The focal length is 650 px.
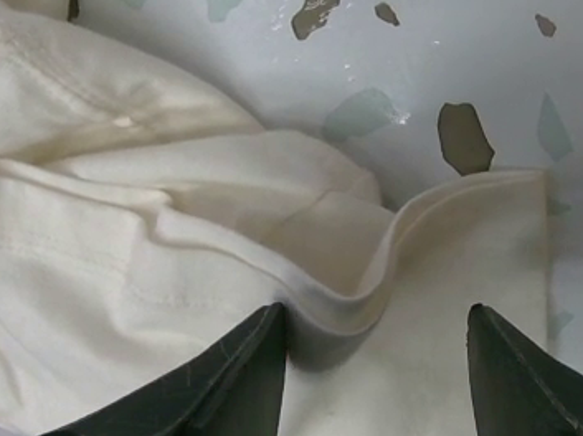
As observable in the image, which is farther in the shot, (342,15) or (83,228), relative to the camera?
(83,228)

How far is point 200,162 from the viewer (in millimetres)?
161

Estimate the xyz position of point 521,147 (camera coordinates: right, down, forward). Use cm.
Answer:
(5.2, -1.6, 14.3)

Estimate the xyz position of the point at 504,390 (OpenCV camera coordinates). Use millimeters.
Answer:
(35, 28, 102)

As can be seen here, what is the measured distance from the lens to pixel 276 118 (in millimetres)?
170

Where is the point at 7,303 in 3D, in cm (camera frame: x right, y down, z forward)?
(-7.7, 2.3, 18.8)

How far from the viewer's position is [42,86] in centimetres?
15.8

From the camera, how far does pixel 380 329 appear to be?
0.542 ft

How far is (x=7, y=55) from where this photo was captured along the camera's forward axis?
15.3cm

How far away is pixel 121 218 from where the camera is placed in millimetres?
172

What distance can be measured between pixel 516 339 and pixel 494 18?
6.7 cm

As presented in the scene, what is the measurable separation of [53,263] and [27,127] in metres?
0.038

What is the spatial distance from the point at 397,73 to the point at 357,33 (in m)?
0.013

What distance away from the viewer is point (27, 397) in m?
0.218

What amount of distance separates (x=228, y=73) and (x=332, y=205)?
45 millimetres

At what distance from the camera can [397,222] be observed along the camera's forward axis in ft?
0.470

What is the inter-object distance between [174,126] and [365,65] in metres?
0.054

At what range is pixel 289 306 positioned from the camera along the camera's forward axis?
154 millimetres

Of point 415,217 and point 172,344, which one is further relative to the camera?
point 172,344

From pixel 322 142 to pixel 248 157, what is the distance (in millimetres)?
21

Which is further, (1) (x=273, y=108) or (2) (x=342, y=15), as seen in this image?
(1) (x=273, y=108)
